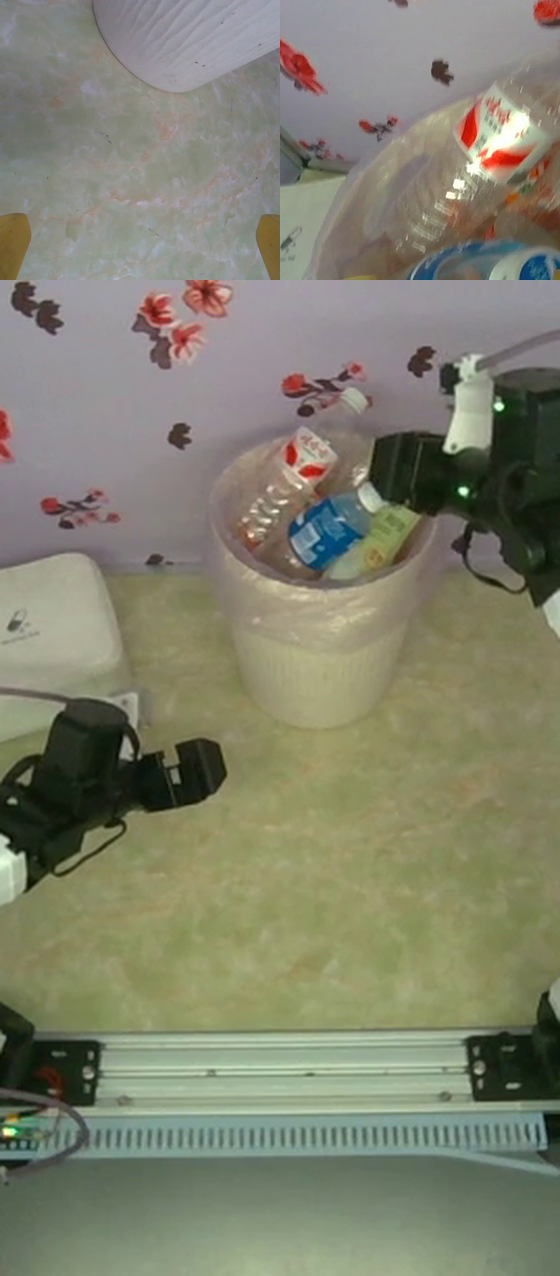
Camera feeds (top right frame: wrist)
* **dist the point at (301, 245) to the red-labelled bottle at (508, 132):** 17.3 in
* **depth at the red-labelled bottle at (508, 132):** 10.4 in
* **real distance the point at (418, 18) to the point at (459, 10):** 2.2 in
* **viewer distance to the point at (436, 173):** 12.0 in
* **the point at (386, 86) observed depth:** 23.4 in
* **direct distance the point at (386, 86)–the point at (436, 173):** 12.3 in
